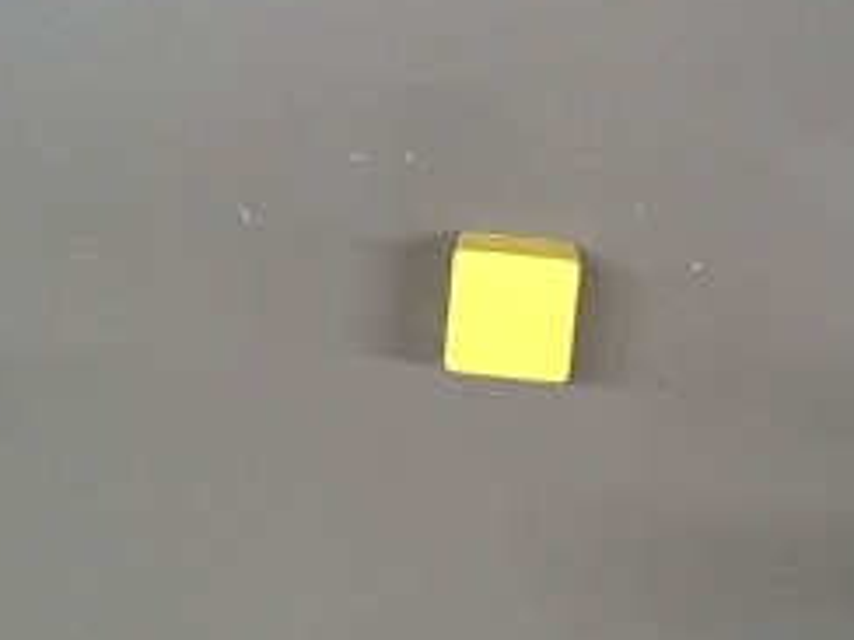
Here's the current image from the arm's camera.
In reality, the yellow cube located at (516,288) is 2.0 inches wide.
